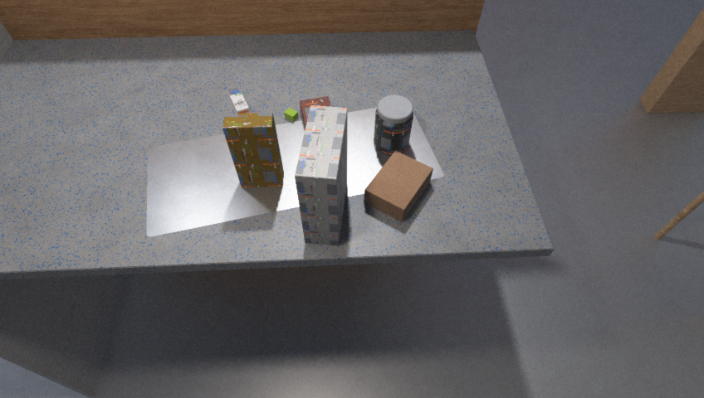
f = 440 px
Question: What's the front-to-back distance from the jar at (x=393, y=123) to the spot at (x=413, y=360), relative to the camera?
A. 28.8 inches
B. 79.3 inches
C. 47.8 inches
Answer: A

Question: From where this photo was taken, how far away is the spot at (x=380, y=111)?
A. 35.9 inches
B. 24.7 inches
Answer: A

Question: I'm trying to figure out if the box at (x=398, y=186) or the spot at (x=392, y=36) is closer to the camera. Which?
A. the box at (x=398, y=186)
B. the spot at (x=392, y=36)
Answer: A

Question: For this image, is the camera closer to the spot at (x=228, y=151) or not, when compared with the spot at (x=632, y=299)?
A. No
B. Yes
Answer: B

Question: Depth of the spot at (x=310, y=207) from the viewer?
A. 17.7 inches
B. 49.6 inches
C. 29.6 inches
Answer: C

Question: What's the depth of the spot at (x=566, y=286) in this frame?
A. 33.4 inches
B. 72.0 inches
Answer: B

